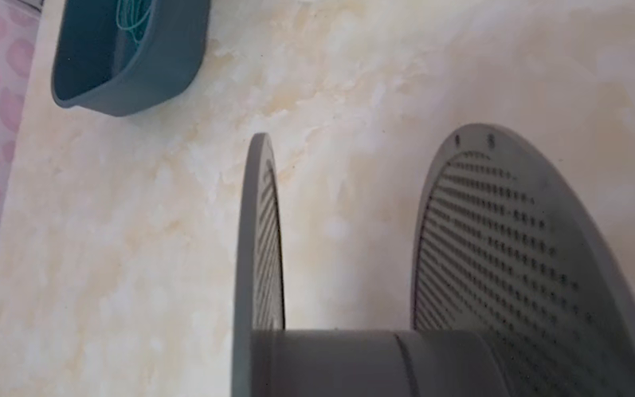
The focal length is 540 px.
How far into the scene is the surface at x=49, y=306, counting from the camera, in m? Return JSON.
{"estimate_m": 0.506}

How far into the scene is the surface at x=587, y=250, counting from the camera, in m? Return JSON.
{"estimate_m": 0.109}

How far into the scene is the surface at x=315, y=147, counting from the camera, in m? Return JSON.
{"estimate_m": 0.350}

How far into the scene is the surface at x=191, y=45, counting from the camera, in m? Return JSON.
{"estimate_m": 0.424}

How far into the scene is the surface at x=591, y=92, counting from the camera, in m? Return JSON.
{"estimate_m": 0.261}

